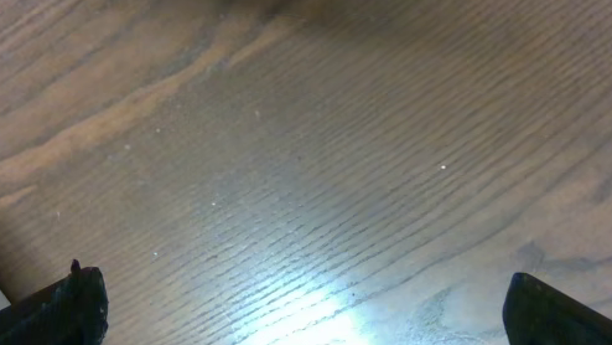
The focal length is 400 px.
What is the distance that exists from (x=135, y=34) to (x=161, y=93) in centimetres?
3.7

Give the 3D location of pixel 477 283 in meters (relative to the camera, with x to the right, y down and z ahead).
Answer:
(0.105, 0.068, 0.249)

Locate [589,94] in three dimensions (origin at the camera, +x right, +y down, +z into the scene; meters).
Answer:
(0.165, -0.045, 0.231)

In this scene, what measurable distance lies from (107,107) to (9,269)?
12.2 cm

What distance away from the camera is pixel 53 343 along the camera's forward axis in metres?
0.08

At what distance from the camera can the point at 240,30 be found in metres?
0.23

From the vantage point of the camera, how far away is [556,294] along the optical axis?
0.265 ft

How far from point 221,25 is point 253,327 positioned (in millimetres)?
184

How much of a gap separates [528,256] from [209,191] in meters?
0.20

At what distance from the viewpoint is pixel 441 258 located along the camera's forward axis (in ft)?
0.81

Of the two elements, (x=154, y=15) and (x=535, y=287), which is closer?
(x=535, y=287)

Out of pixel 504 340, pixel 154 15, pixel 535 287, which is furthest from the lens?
pixel 504 340

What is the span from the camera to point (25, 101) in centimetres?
23.7

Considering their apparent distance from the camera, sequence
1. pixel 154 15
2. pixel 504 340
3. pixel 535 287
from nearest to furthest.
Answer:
1. pixel 535 287
2. pixel 154 15
3. pixel 504 340

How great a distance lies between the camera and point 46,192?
24.5 cm

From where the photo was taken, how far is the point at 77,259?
0.25 metres

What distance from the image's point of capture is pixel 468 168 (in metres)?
0.24

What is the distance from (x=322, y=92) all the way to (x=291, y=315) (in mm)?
138

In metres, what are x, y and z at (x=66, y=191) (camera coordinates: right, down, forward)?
(-0.147, 0.012, 0.245)

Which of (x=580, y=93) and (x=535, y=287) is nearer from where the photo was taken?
(x=535, y=287)

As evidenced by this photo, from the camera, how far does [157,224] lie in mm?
247

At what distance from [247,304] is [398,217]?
10.8cm
